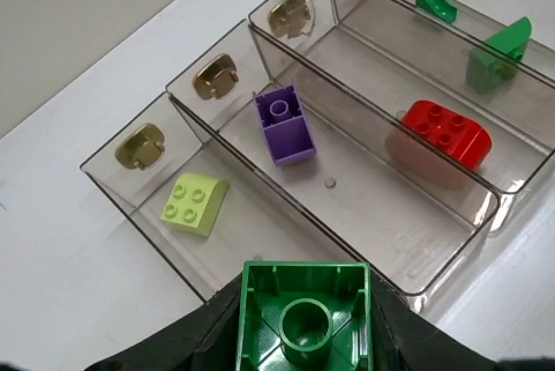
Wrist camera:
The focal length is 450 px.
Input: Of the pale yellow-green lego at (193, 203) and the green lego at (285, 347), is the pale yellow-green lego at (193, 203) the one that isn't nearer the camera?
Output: yes
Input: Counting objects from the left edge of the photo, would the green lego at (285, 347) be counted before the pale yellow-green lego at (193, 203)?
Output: no
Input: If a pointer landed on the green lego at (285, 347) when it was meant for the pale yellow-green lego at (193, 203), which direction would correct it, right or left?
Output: left
